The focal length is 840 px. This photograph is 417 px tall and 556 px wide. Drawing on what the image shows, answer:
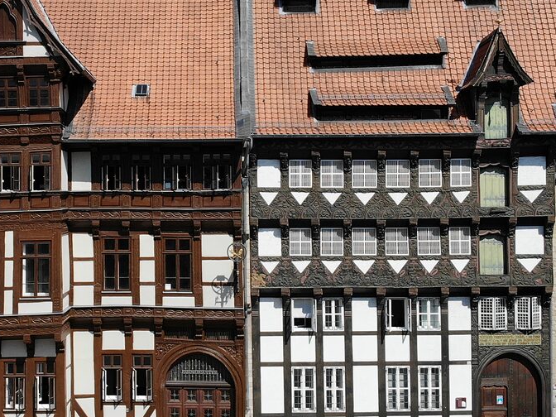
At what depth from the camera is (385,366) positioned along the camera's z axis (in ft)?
88.5

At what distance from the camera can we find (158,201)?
25.7m

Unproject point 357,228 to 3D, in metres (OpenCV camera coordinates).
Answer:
(2.42, 0.62, 26.75)

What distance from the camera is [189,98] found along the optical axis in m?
26.3

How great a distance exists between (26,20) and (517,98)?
49.6 feet

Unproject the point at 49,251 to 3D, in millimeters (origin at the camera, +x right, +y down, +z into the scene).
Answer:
(-6868, 1314, 24761)

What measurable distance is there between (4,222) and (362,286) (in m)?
11.1

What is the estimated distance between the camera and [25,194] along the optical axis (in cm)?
2452

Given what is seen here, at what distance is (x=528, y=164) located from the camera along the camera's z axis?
88.8 feet

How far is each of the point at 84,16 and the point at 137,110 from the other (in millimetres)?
4753

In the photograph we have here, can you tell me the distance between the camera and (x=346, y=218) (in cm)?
2643

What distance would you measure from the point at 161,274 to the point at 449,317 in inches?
357

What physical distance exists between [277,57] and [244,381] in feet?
34.4

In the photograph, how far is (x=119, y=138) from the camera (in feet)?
81.8

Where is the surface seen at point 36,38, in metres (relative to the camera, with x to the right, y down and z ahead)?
(-7.15, -5.05, 24.25)

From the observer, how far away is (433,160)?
26.8m

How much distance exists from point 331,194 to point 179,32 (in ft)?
24.8

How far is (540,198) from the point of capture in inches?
1063
